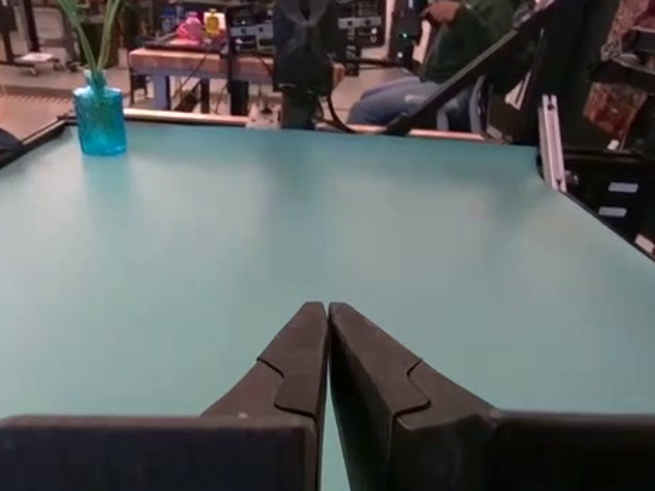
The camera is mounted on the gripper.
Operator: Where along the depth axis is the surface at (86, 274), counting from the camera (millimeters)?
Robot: ~359 millimeters
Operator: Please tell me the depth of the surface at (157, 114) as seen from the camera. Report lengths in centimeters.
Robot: ~76.7 centimeters
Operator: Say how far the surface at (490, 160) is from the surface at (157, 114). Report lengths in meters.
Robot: ~0.551 meters
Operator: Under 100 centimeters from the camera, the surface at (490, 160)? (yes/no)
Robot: Yes
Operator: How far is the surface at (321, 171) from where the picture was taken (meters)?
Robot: ~0.614 meters
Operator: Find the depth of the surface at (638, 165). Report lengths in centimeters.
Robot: ~76.5 centimeters
